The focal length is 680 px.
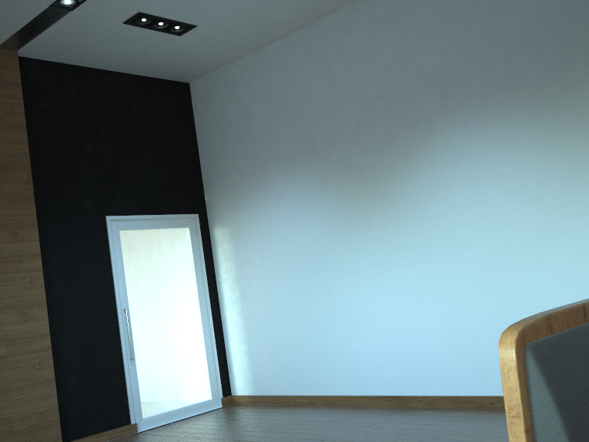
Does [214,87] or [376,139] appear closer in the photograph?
[376,139]

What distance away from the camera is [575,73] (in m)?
5.06

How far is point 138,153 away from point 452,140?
3.33 meters

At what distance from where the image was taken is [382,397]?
6.22 metres

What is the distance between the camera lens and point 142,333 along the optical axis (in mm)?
6902

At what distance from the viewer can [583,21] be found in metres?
5.01

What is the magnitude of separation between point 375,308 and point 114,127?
3255mm

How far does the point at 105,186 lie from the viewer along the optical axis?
6.85m

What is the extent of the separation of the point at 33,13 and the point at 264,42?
235 cm

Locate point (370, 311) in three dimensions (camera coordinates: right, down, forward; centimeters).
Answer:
(70, 84, 632)

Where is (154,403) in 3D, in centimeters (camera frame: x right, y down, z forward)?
(-142, 186, 686)

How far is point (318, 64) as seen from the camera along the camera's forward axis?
6.66 m

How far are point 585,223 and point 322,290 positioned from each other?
258 cm

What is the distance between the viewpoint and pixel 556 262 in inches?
204

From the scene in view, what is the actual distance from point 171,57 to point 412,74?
2.57 m

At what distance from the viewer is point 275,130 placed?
7.06 m

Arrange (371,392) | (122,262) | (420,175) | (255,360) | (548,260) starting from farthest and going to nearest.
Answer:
(255,360), (122,262), (371,392), (420,175), (548,260)

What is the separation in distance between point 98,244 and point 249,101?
7.16 feet

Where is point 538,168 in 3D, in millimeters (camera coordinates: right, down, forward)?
(1857, -401, 5249)

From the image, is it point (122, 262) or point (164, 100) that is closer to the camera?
point (122, 262)

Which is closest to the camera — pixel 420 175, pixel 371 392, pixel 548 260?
pixel 548 260

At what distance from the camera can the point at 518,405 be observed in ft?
2.31

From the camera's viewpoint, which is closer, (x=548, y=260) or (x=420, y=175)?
(x=548, y=260)
